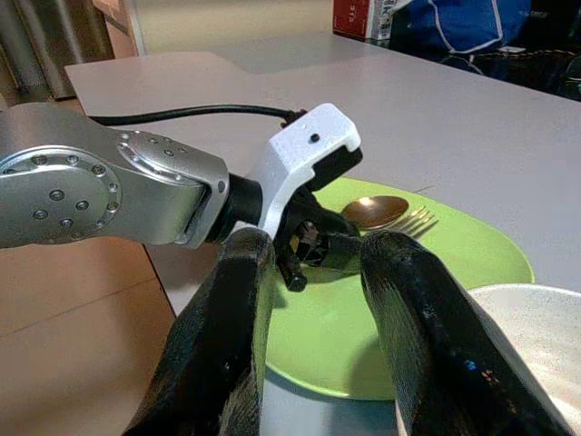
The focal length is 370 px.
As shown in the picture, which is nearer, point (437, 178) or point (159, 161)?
point (159, 161)

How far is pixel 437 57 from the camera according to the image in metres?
0.88

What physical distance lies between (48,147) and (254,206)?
4.22 inches

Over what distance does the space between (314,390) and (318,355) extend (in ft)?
0.07

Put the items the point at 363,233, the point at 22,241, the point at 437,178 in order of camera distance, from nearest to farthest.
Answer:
1. the point at 22,241
2. the point at 363,233
3. the point at 437,178

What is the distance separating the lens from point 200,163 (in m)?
0.21

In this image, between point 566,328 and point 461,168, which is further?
point 461,168

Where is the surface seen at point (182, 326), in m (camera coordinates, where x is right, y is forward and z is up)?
(-0.019, 0.064, -0.020)

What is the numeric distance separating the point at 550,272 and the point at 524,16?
0.87m

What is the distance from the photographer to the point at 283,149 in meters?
0.22

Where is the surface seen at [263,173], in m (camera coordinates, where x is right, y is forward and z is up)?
(-0.017, 0.232, 0.026)

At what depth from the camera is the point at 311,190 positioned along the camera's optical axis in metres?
0.23

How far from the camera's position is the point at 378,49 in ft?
2.85

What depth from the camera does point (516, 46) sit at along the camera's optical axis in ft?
2.92

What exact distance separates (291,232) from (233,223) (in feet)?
0.12

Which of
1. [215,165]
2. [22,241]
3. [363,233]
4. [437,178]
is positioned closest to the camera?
[22,241]

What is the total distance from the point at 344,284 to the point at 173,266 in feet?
0.42

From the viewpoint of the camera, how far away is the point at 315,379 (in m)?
0.20

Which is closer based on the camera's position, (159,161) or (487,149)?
(159,161)

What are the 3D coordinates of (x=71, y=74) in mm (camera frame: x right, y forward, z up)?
(-448, 750, 288)

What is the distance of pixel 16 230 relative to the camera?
0.539ft

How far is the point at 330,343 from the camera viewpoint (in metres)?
0.22

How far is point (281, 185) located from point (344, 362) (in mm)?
108
